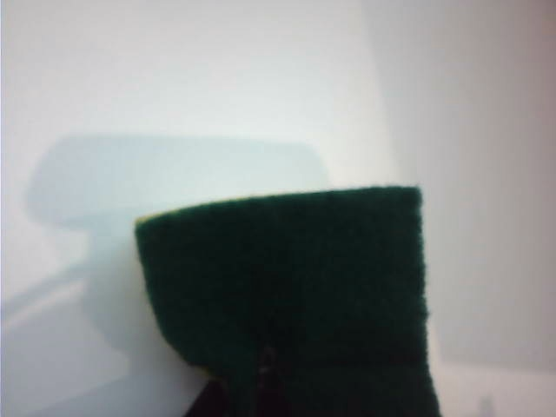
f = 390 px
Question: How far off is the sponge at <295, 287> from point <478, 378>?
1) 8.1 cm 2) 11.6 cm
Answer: 1

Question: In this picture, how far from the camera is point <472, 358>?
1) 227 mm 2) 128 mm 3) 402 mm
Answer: 2

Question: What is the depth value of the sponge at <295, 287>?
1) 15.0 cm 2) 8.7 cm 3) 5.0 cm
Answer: 2

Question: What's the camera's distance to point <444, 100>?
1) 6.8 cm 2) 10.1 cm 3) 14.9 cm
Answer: 3

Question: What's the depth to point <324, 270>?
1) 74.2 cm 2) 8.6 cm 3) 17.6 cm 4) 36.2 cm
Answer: 2

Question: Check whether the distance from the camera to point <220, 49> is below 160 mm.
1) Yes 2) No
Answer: 1

